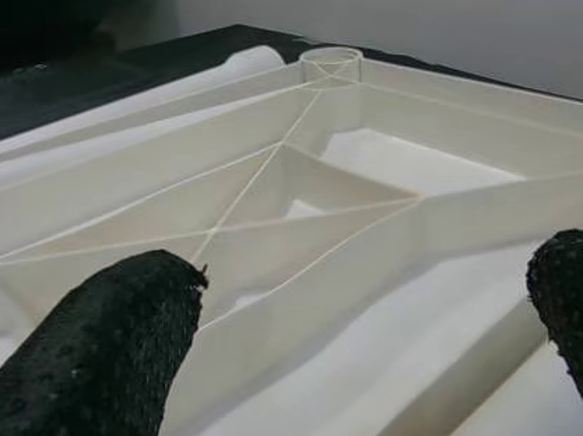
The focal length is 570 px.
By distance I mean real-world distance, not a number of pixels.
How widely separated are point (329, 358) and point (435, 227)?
0.081 m

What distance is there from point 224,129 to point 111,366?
0.987 ft

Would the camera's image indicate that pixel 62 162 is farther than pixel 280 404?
Yes

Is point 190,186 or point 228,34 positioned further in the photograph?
point 228,34

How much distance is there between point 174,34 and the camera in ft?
2.870

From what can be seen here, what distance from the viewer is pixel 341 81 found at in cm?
41.4

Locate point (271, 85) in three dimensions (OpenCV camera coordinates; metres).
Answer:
(-0.014, -0.096, 0.422)

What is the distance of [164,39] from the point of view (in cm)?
89.1

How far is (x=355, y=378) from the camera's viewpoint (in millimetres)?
188

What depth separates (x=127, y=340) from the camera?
7.5cm

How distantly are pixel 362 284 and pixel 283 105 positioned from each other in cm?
19.7

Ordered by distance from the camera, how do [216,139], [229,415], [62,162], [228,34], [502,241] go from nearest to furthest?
[229,415], [502,241], [62,162], [216,139], [228,34]

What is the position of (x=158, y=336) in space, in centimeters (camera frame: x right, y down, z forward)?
(-1.9, 1.7, 8.3)

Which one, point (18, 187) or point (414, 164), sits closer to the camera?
point (18, 187)

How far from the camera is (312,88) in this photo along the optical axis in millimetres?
404

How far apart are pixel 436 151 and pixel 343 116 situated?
0.074 metres

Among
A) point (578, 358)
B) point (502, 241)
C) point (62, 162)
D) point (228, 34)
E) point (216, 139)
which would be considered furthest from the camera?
point (228, 34)

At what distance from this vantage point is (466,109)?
35.6cm

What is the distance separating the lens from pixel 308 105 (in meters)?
0.395

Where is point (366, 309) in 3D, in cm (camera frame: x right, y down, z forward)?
(2.9, 3.6, 22.1)

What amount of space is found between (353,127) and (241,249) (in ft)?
0.680

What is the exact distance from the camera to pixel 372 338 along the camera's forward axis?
0.675ft
